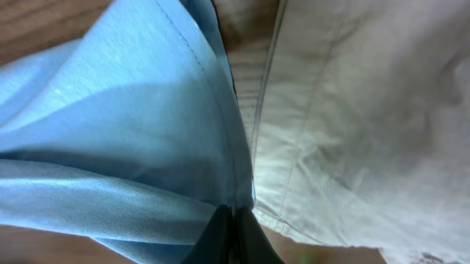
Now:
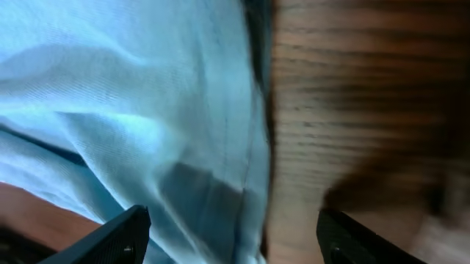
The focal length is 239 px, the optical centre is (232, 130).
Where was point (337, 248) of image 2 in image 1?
on the gripper
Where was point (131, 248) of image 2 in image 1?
on the gripper
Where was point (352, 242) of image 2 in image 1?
on the gripper
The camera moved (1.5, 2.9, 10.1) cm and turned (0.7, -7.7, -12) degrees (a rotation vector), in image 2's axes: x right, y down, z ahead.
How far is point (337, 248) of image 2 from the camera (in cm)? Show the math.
Same point in image 1: it moves with the camera, so can't triangulate
Estimated depth ≈ 7.9 cm
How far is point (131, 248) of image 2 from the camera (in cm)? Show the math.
Same point in image 1: it moves with the camera, so can't triangulate
Estimated depth ≈ 8.0 cm
